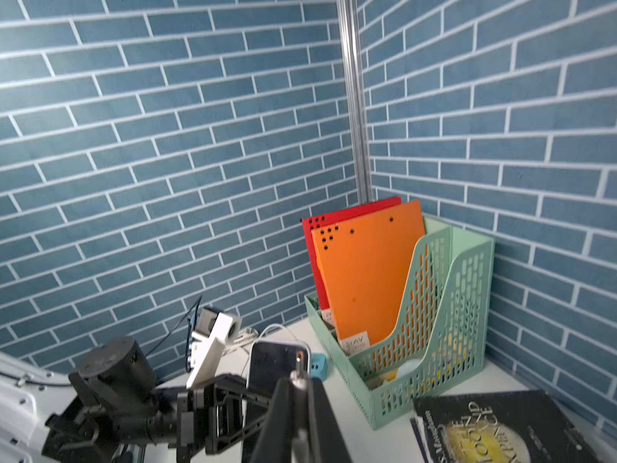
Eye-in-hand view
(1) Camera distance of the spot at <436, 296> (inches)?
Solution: 22 in.
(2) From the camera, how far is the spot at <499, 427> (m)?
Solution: 0.42 m or so.
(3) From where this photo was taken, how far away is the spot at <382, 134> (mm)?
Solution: 711 mm.
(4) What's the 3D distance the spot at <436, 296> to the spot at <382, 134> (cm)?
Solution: Estimated: 40 cm.
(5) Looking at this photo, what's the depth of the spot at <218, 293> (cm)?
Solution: 71 cm.
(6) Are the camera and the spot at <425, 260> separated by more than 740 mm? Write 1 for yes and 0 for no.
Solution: 0
